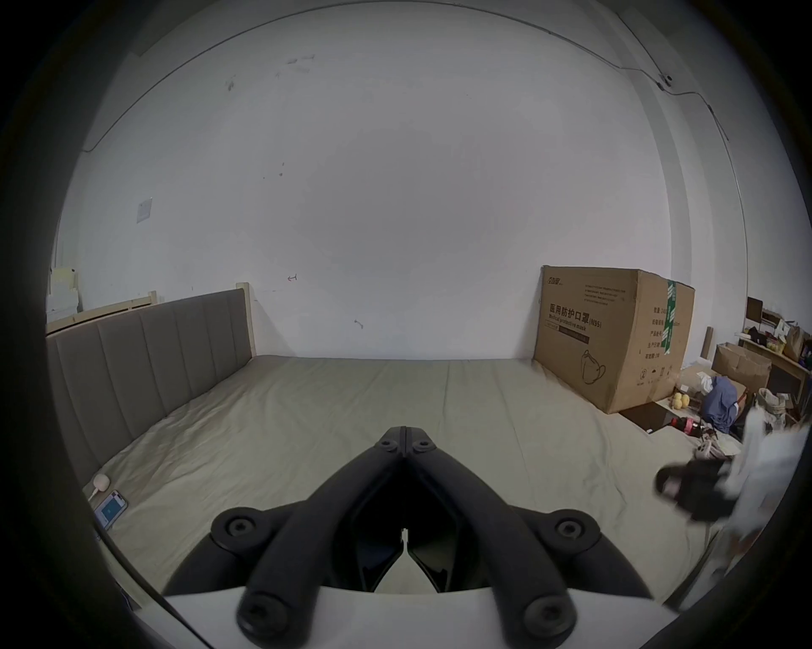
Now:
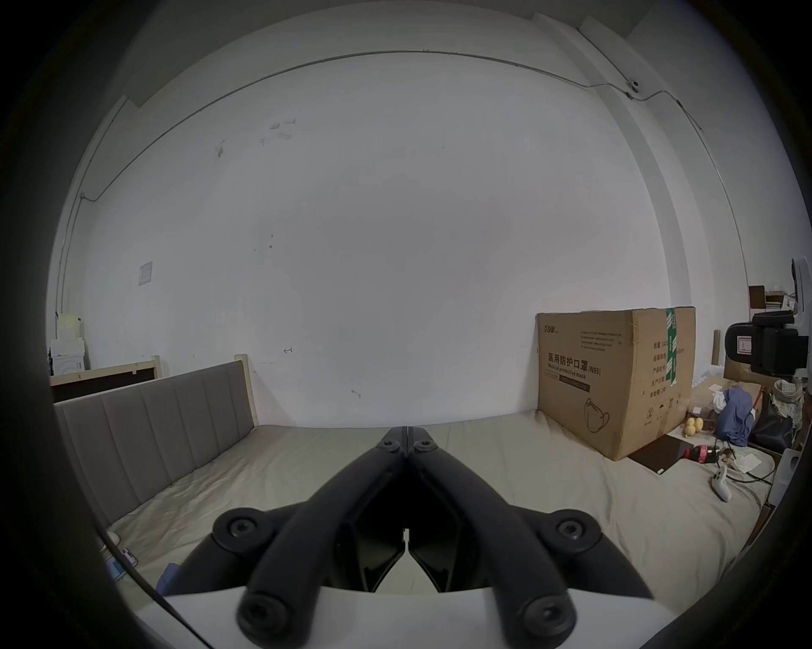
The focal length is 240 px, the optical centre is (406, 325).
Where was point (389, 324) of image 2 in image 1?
[398, 256]
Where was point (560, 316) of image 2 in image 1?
[565, 269]
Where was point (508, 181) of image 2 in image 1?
[529, 136]
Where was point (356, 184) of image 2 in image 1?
[375, 119]
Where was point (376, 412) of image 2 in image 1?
[377, 344]
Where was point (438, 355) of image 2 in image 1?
[444, 291]
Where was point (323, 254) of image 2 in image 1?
[336, 183]
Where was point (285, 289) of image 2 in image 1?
[294, 216]
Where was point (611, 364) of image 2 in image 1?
[612, 318]
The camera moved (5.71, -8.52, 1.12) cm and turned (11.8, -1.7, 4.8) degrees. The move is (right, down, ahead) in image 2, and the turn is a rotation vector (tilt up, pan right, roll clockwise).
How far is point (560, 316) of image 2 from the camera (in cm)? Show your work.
Same point in image 1: (565, 269)
Lens distortion: too large to triangulate
Depth by eye ≈ 91.6 cm
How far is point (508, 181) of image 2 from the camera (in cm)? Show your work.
Same point in image 1: (529, 136)
Lens distortion: too large to triangulate
Depth by eye ≈ 109.4 cm
